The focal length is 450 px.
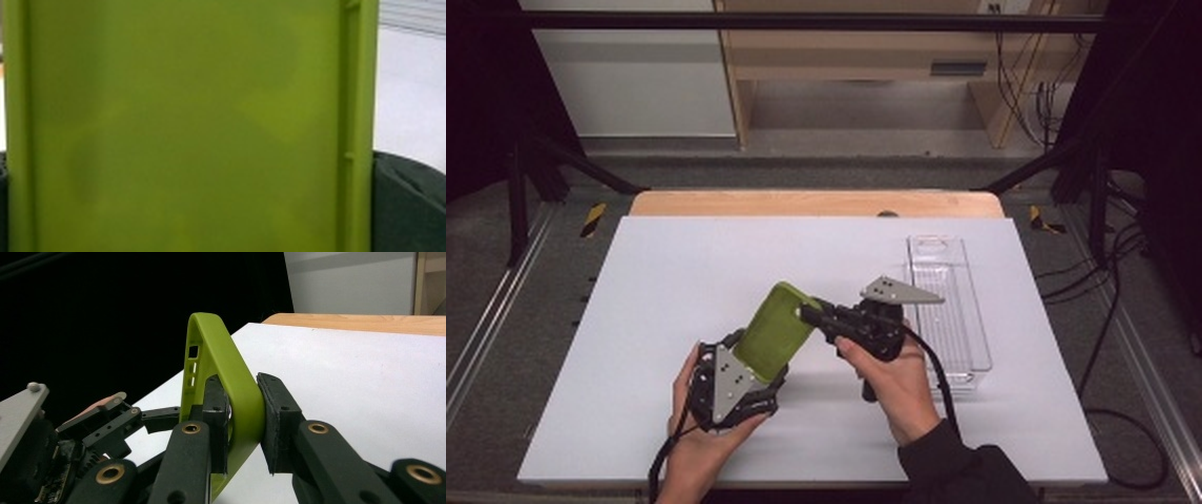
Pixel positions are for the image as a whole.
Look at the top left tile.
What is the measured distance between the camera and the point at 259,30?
0.315 ft

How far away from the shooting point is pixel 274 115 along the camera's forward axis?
3.76 inches

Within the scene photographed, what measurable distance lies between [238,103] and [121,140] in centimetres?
2.5

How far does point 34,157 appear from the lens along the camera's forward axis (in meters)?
0.087

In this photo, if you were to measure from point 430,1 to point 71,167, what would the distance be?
0.317 metres

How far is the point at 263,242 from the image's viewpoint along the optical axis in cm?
9.3

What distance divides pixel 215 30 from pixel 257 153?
27 mm

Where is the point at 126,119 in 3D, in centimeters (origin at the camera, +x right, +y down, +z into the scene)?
(-2.0, -0.1, 9.2)

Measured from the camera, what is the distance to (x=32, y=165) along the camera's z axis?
85 mm

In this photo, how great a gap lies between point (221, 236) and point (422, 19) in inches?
10.97

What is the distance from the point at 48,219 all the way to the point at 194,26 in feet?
0.163

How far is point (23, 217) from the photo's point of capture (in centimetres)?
8.1

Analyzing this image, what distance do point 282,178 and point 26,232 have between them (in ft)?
0.171

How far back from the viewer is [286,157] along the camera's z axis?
0.095m

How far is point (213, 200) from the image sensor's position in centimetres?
9.2

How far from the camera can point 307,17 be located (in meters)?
0.097

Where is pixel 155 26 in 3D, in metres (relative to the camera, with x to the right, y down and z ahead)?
(-0.014, -0.021, 0.094)

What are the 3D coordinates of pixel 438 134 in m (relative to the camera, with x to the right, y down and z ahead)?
(0.100, 0.005, 0.235)
